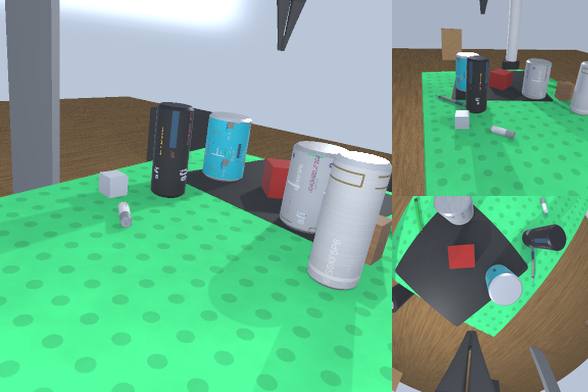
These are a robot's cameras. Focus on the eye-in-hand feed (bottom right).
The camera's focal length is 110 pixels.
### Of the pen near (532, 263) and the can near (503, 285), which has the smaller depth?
Should be the can.

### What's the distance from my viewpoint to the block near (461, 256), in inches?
Roughly 9.9 inches.

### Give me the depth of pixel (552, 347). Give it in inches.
About 63.7 inches from the camera.

